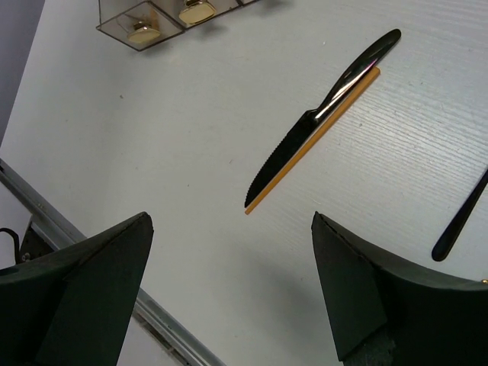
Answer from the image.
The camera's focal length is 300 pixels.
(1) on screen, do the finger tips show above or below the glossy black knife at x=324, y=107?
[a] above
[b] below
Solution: b
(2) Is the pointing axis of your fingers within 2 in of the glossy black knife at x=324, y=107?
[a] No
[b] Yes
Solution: a
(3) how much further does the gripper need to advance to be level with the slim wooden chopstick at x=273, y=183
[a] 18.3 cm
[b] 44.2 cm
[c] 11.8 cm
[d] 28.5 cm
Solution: c
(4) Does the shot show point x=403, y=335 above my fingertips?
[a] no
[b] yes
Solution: a
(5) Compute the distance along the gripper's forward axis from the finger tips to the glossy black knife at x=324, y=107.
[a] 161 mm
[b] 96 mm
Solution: a
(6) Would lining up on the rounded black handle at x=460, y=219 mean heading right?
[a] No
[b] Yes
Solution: b
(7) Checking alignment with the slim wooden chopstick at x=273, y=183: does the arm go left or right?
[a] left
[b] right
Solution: b
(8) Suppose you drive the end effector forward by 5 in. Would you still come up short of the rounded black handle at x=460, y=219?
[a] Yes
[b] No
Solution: b
